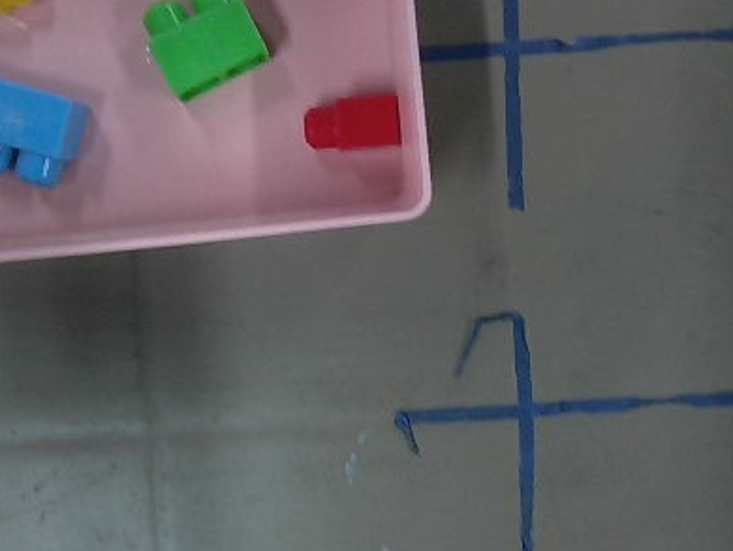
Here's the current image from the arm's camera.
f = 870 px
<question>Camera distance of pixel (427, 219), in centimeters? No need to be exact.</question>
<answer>57 centimeters</answer>
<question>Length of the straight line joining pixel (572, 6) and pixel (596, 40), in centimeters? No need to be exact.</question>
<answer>3 centimeters</answer>
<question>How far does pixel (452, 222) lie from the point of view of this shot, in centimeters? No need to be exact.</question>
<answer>57 centimeters</answer>
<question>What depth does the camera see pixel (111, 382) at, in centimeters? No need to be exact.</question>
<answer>58 centimeters</answer>
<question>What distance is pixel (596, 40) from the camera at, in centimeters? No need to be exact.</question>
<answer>56 centimeters</answer>
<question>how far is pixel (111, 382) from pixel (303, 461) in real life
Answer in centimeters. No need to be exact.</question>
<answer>14 centimeters</answer>
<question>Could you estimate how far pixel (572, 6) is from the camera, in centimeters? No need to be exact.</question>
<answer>56 centimeters</answer>
